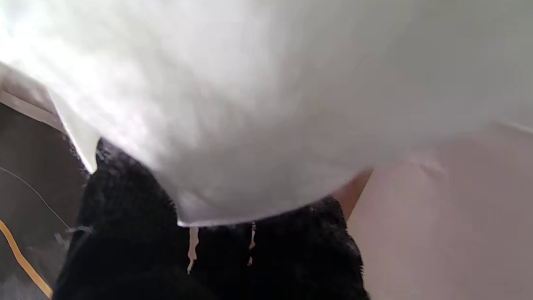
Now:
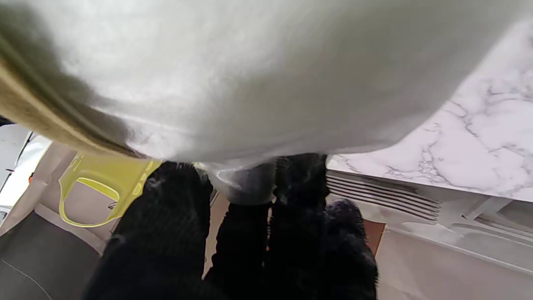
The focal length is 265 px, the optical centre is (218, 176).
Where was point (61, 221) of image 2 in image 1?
[32, 109]
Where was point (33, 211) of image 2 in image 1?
out of view
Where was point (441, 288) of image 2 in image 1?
[459, 161]
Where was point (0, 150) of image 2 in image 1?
out of view
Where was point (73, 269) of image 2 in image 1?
[54, 161]
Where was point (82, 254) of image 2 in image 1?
[62, 145]
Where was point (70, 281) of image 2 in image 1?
[53, 173]
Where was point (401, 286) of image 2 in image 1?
[416, 160]
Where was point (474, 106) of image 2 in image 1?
out of view
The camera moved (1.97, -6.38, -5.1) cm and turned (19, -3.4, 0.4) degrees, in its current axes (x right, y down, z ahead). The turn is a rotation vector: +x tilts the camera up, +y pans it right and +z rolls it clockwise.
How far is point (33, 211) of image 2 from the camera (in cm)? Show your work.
Match in image 1: out of view, so can't triangulate
Depth: about 85.7 cm
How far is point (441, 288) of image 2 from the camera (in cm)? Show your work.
Match in image 1: (459, 161)
Lens distortion: small
Without the rotation = (459, 161) rotated by (-19, 3.4, -0.4) degrees = (500, 251)
Parallax in x = 500 - 441 = 59 px
Pixels from centre = 500 - 218 = 282 px
Depth = (focal length * move right - pixels from centre * move ahead) / parallax = (265 * 1.97 - 282 * (-5.1)) / 59 = (522.05 - (-1438.2)) / 59 = 1960.25 / 59 = 33.2 cm
